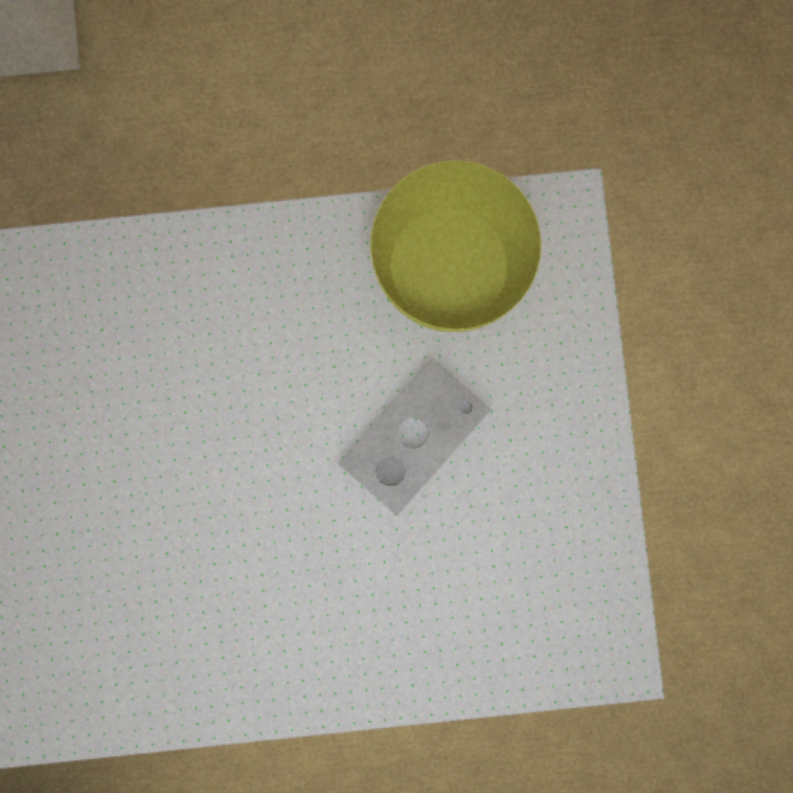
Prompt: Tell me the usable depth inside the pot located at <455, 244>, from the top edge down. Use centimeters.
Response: 9

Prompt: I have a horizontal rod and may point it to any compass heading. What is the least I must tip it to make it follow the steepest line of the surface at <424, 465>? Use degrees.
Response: 0

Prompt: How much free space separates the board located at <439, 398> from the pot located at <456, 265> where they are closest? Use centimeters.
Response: 4

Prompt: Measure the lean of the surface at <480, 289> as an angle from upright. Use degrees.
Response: 90

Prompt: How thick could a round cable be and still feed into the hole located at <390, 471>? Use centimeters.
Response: 4

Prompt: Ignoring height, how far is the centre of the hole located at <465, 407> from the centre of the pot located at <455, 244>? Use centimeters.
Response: 18

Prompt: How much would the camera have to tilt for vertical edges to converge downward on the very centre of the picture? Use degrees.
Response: 2

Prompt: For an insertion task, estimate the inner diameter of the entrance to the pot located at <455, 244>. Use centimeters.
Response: 19

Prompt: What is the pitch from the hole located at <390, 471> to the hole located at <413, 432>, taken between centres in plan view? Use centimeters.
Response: 6

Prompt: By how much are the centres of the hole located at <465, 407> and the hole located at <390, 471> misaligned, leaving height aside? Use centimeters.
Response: 12

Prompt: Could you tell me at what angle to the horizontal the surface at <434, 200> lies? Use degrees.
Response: 68

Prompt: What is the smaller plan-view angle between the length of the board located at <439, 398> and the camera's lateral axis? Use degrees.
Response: 48

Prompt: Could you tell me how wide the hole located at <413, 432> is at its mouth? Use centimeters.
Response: 4

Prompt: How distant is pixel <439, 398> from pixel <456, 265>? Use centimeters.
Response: 17

